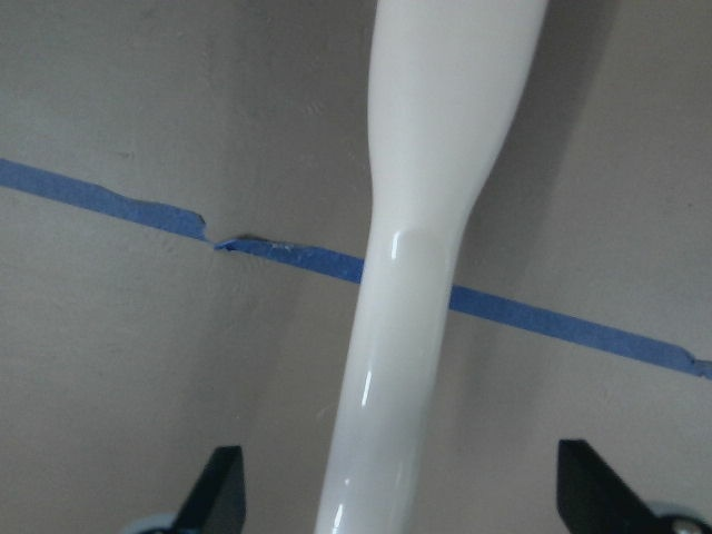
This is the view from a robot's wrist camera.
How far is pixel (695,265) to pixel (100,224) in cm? 21.6 centimetres
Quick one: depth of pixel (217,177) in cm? 18.2 centimetres
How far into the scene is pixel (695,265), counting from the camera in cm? 18.5 centimetres
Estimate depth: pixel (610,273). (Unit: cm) 18.7 centimetres
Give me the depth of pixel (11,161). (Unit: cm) 18.3 centimetres
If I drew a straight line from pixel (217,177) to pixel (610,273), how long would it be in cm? 14.5 centimetres
